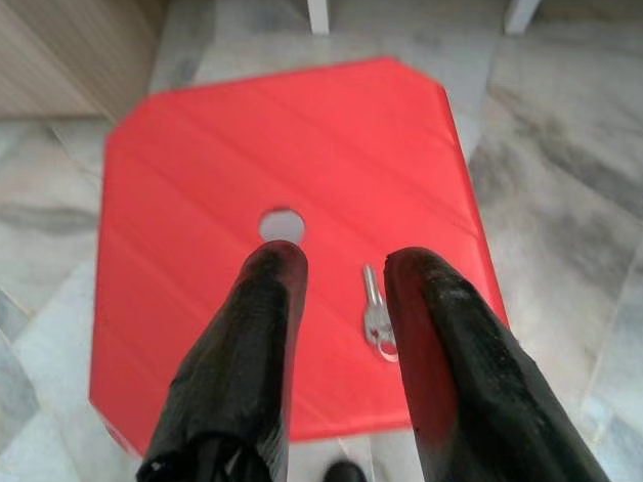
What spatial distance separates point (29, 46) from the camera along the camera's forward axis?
0.60 metres

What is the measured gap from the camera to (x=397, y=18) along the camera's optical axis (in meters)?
0.91

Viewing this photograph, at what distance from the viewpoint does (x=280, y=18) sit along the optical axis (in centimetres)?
93.1

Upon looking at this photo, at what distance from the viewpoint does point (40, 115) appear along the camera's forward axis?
787 mm

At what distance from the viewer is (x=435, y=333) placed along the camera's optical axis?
6.6 cm

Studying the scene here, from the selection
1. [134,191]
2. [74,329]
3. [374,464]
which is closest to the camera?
[134,191]

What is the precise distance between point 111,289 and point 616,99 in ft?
3.12

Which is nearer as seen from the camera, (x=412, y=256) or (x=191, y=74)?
(x=412, y=256)

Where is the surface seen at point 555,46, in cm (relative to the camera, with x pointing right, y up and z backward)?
(49.1, 40.9, -85.6)

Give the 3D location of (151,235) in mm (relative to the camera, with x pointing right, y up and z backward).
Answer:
(-120, 4, -289)

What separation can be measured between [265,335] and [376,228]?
0.717ft

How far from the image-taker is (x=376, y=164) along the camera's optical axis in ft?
0.95

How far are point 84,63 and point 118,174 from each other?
0.51 meters

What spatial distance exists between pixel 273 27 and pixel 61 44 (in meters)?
0.45

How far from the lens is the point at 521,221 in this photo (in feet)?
2.40

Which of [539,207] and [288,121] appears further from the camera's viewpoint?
[539,207]

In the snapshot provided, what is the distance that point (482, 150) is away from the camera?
788mm

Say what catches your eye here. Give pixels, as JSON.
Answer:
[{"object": "small silver key", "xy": [378, 316]}]
